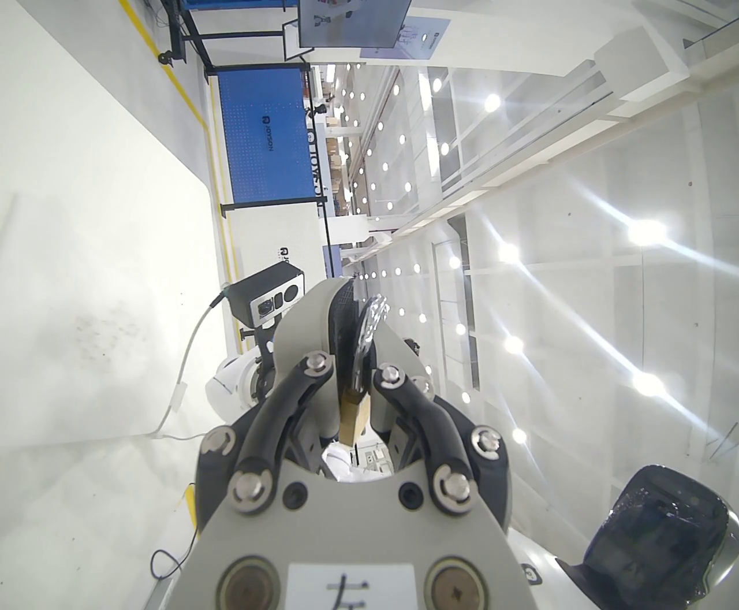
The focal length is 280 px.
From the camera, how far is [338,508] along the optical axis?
6.8 centimetres

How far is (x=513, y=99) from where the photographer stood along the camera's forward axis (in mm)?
3866

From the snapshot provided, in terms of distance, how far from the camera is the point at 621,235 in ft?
8.931

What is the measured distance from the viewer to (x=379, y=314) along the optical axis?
13.6 centimetres

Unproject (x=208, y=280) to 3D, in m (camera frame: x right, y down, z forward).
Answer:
(-0.338, -0.056, 0.615)

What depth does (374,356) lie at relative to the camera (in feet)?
0.393

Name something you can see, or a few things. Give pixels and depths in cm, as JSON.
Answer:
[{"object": "steel shackle", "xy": [370, 331], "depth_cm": 12.9}]

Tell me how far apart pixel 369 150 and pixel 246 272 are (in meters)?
6.137

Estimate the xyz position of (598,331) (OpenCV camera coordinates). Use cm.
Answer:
(286.2, 31.7, 317.2)

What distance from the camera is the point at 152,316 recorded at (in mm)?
394

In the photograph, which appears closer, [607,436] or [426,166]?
[607,436]

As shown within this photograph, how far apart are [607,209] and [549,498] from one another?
4528 mm

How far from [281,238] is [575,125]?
3097mm

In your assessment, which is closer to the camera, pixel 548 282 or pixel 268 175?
pixel 268 175

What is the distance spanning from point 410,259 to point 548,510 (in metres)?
5.752

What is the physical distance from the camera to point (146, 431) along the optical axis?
0.352 m

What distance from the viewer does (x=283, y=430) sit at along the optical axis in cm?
8.4

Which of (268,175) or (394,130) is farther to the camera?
(394,130)
